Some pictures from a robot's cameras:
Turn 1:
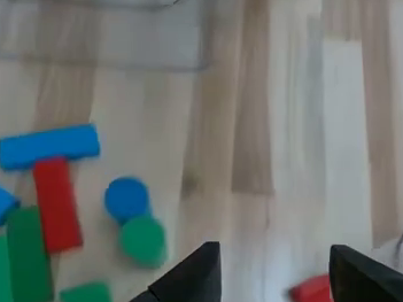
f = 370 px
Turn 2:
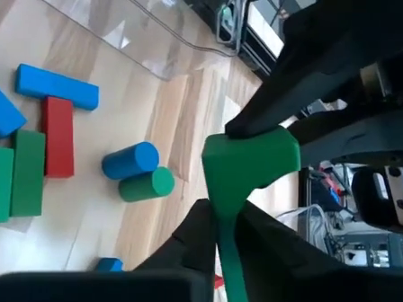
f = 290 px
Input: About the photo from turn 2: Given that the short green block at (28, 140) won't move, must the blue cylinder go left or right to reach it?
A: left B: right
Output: A: left
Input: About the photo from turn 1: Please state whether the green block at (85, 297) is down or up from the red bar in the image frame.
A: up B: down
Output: B: down
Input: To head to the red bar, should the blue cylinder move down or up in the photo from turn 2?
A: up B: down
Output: A: up
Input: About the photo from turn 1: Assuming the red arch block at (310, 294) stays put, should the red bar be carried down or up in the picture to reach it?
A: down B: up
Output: A: down
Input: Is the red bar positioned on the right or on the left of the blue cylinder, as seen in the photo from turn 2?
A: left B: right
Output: A: left
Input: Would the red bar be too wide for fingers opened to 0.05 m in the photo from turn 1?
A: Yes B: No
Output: B: No
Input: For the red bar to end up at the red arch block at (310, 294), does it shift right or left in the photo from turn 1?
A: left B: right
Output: B: right
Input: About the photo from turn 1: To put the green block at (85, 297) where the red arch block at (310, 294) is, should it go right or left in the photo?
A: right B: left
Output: A: right
